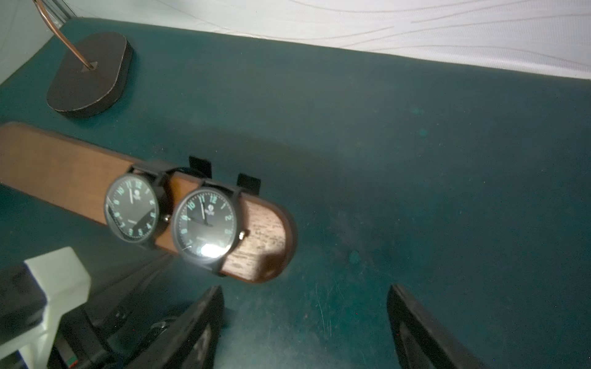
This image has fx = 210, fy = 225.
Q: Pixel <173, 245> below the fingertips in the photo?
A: no
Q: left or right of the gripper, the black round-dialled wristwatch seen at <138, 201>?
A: left
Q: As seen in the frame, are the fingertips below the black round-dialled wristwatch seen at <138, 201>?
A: yes
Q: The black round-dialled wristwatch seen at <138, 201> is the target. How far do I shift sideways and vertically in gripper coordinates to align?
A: left: 10.0 cm / up: 2.1 cm
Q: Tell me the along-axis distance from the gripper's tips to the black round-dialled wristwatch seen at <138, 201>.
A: approx. 4.2 cm
